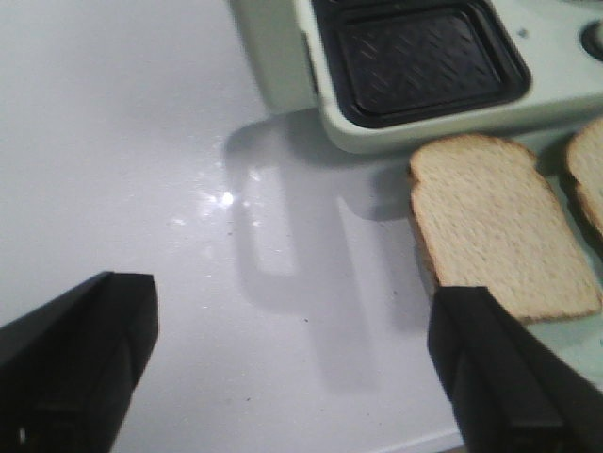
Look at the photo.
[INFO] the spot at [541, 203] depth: 32.7 cm
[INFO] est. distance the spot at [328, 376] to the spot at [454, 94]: 20.9 cm
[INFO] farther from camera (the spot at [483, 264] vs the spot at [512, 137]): the spot at [512, 137]
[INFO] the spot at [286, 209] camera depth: 35.2 cm
